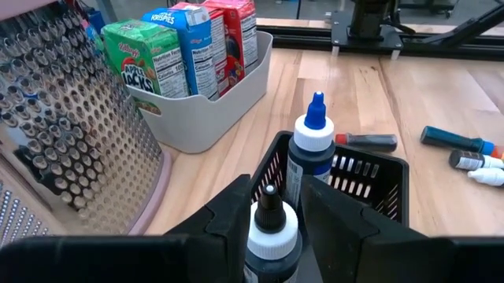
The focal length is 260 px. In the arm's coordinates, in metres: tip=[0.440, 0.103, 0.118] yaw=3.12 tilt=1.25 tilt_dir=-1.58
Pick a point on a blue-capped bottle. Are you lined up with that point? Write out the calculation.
Blue-capped bottle: pixel (313, 149)
Where the gripper would land, going straight down: (277, 203)
Offset right in the image ≈ 0.030 m
Offset up in the image ≈ 0.062 m
Image right, in the arm's axes = (cos(yaw), sin(yaw)) = (cos(3.12), sin(3.12)) = (-1.000, 0.022)
Image up, in the arm's axes = (-sin(yaw), cos(yaw)) = (-0.022, -1.000)
Move = offset right × image right + offset up × image up = 0.030 × (-1.000, 0.022) + 0.062 × (-0.022, -1.000) = (-0.031, -0.061) m
Target = tip + move = (0.440, 0.103) + (-0.031, -0.061) = (0.409, 0.042) m
Length of the move = √((-0.031)² + (-0.061)²) = 0.068 m
Lined up (within 0.02 m)? 0.068 ≥ 0.02, so no
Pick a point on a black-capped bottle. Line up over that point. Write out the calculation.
Black-capped bottle: pixel (270, 231)
Where the gripper would land, going straight down: (277, 203)
Offset right in the image ≈ -0.003 m
Offset up in the image ≈ -0.005 m
Image right, in the arm's axes = (cos(yaw), sin(yaw)) = (cos(3.12), sin(3.12)) = (-1.000, 0.022)
Image up, in the arm's axes = (-sin(yaw), cos(yaw)) = (-0.022, -1.000)
Move = offset right × image right + offset up × image up = -0.003 × (-1.000, 0.022) + (-0.005) × (-0.022, -1.000) = (0.003, 0.005) m
Target = tip + move = (0.440, 0.103) + (0.003, 0.005) = (0.443, 0.108) m
Length of the move = √(0.003² + 0.005²) = 0.006 m
Lined up already (within 0.02 m)? 0.006 < 0.02, so yes
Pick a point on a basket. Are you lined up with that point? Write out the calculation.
Basket: pixel (370, 170)
Where the gripper would land, going straight down: (277, 203)
Offset right in the image ≈ 0.089 m
Offset up in the image ≈ 0.088 m
Image right, in the arm's axes = (cos(yaw), sin(yaw)) = (cos(3.12), sin(3.12)) = (-1.000, 0.022)
Image up, in the arm's axes = (-sin(yaw), cos(yaw)) = (-0.022, -1.000)
Move = offset right × image right + offset up × image up = 0.089 × (-1.000, 0.022) + 0.088 × (-0.022, -1.000) = (-0.091, -0.086) m
Target = tip + move = (0.440, 0.103) + (-0.091, -0.086) = (0.349, 0.017) m
Length of the move = √((-0.091)² + (-0.086)²) = 0.125 m
Lined up (within 0.02 m)? 0.125 ≥ 0.02, so no
